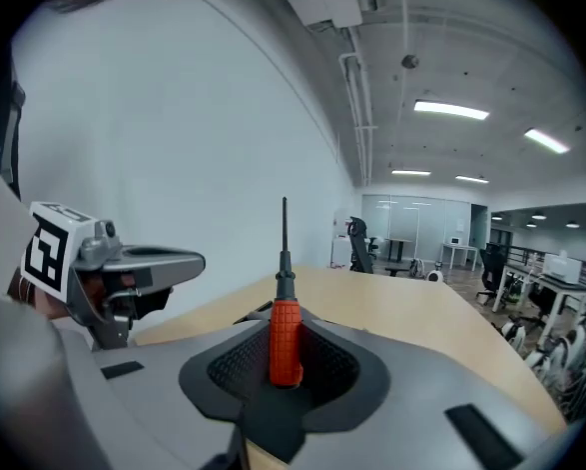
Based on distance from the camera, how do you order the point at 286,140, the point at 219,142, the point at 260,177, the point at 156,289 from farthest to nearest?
the point at 286,140
the point at 260,177
the point at 219,142
the point at 156,289

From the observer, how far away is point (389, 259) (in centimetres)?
396.4

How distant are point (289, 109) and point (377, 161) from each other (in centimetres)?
427.9

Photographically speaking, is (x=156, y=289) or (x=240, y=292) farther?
(x=240, y=292)

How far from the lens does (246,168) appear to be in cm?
65.0

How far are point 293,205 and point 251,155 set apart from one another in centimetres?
49.3

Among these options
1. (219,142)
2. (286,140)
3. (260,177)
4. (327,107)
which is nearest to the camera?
(219,142)

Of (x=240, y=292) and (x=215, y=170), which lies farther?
(x=240, y=292)

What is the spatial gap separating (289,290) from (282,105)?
1.19m

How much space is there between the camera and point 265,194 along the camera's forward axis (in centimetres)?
79.0

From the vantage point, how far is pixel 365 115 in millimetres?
1790

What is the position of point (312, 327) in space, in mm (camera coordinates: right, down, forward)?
(13, 61, 89)

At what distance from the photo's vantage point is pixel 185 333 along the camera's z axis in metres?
0.31

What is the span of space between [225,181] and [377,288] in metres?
0.82

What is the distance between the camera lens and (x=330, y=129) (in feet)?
6.22

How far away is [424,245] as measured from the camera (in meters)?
3.55

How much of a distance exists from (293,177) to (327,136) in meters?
1.20

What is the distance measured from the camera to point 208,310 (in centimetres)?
44.3

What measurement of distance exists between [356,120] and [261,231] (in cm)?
231.6

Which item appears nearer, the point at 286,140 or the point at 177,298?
the point at 177,298

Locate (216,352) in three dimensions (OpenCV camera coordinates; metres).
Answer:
(-0.037, 0.056, 0.055)

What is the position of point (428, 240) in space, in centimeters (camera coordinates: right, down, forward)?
(390.6, 11.2, 349.3)

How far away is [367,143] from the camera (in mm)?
2417
